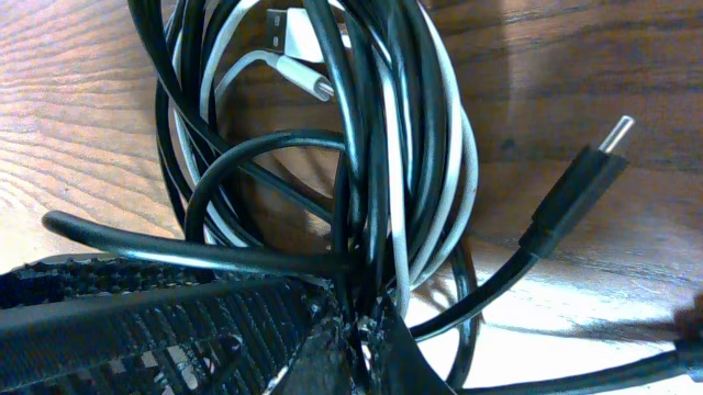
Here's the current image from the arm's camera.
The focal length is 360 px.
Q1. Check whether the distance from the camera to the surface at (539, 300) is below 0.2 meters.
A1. yep

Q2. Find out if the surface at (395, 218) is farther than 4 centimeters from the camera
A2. yep

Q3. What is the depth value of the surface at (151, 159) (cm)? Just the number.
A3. 17.8

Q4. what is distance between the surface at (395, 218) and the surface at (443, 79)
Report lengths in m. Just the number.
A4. 0.033

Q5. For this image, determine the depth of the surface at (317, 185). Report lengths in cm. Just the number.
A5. 12.2

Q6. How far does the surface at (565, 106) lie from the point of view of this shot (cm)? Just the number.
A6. 7.7

